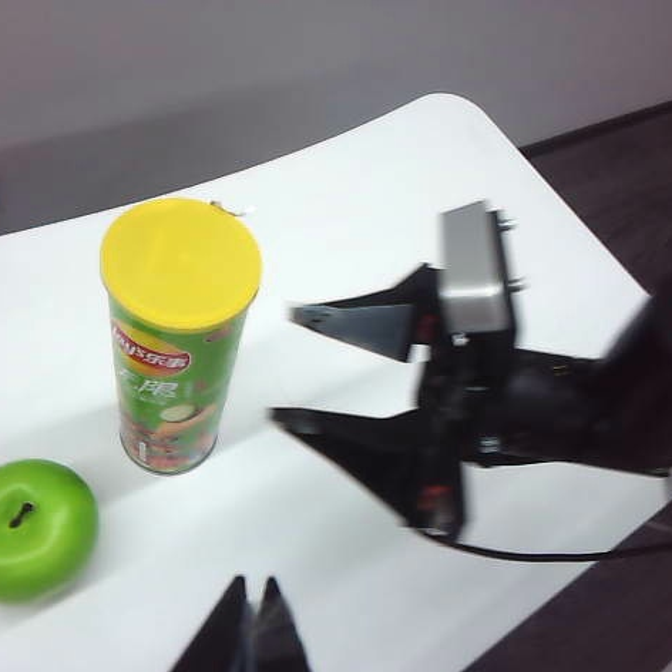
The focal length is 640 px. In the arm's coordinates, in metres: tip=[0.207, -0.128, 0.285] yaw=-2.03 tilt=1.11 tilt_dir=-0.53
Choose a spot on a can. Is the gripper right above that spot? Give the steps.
Can: pixel (178, 343)
Where the gripper would land: below the picture
Gap right in the picture ≈ -0.032 m
Gap up in the picture ≈ 0.143 m
Picture right, in the arm's axes = (cos(yaw), sin(yaw)) = (cos(-2.03), sin(-2.03)) = (-0.443, -0.896)
Picture up, in the arm's axes = (-sin(yaw), cos(yaw)) = (0.896, -0.443)
Move = gap right × picture right + gap up × picture up = -0.032 × (-0.443, -0.896) + 0.143 × (0.896, -0.443) = (0.142, -0.035) m
Target = tip + move = (0.207, -0.128) + (0.142, -0.035) = (0.349, -0.163) m
Length of the move = √(0.142² + (-0.035)²) = 0.146 m
Lined up (within 0.02 m)? 0.146 ≥ 0.02, so no
